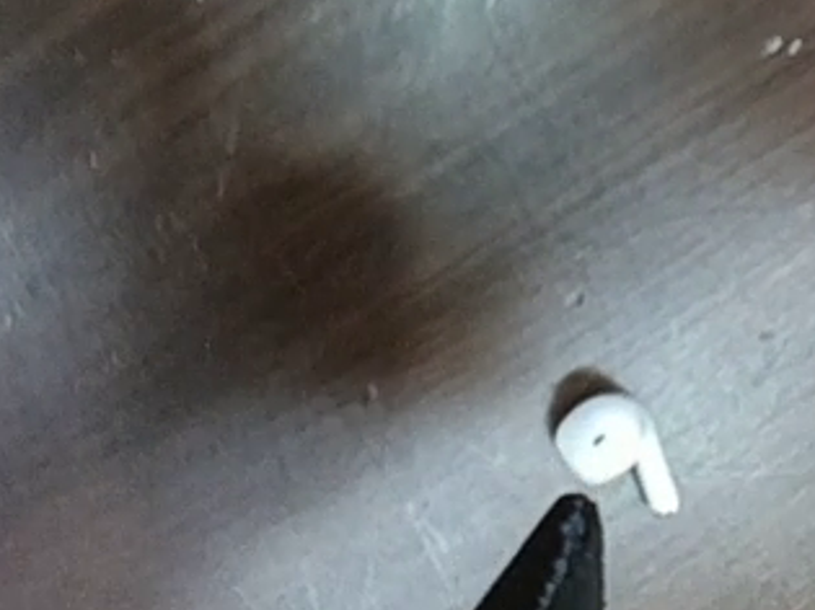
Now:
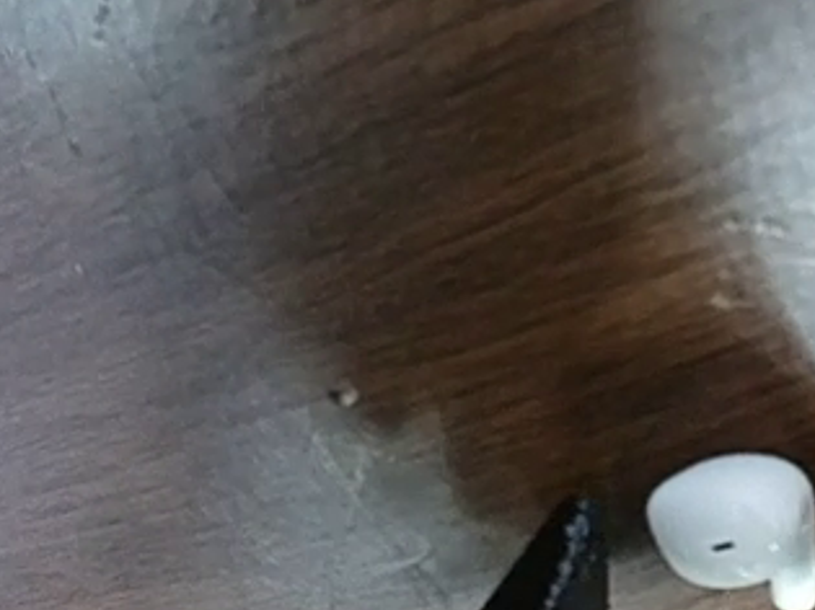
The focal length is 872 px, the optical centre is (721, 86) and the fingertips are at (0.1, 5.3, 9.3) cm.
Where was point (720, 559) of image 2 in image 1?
[600, 454]
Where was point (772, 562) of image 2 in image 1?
[636, 453]
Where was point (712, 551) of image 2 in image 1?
[594, 447]
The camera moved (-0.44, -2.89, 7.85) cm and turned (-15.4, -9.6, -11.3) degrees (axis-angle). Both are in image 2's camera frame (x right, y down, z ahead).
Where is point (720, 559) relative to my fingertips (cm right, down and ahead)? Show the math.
Same point in image 1: (600, 454)
Lens distortion: noticeable, but triangulation still works here
Corrected for the turn = (600, 454) rotated by (15.4, 9.6, 11.3) degrees = (708, 184)
Disparity in y = 184 - 559 = -375 px
Pixels from centre = 184 - 86 = 98 px
Depth = (focal length · move down - pixels from centre · move ahead) / disparity = (872 · (-2.89) - 98 · 7.85) / (-375) = (-2520.08 - 769.3) / (-375) = -3289.38 / (-375) = 8.8 cm
Right of the camera ≈ 0.0 cm
Down from the camera ≈ 5.3 cm
From the fingertips = (right, down, depth) - fingertips = (0.0, 5.3, 8.8) - (0.1, 5.3, 9.3) = (-0.1, 0.0, -0.5) cm
Between the fingers? yes
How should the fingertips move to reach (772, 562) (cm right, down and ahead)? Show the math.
Same point in image 1: (636, 453)
Lens distortion: noticeable, but triangulation still works here
Corrected for the turn = (636, 453) rotated by (15.4, 9.6, 11.3) degrees = (740, 191)
Disparity in y = 191 - 562 = -371 px
Pixels from centre = 191 - 86 = 105 px
Depth = (focal length · move down - pixels from centre · move ahead) / disparity = (872 · (-2.89) - 105 · 7.85) / (-371) = (-2520.08 - 824.25) / (-371) = -3344.33 / (-371) = 9.0 cm
Right of the camera ≈ 0.6 cm
Down from the camera ≈ 5.5 cm
From the fingertips = (right, down, depth) - fingertips = (0.6, 5.5, 9.0) - (0.1, 5.3, 9.3) = (0.5, 0.2, -0.3) cm
Between the fingers? yes
